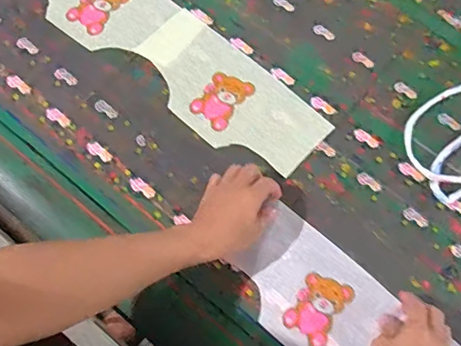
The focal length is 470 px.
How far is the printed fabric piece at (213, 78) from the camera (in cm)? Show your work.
Edge pixels: (150, 35), (302, 162)
True size ≈ 28.3 cm
Size in the image = √((302 - 150)² + (162 - 35)²) = 198 px
Distance = focal length × true size / size in the image = 470 × 28.3 / 198 = 67.2 cm
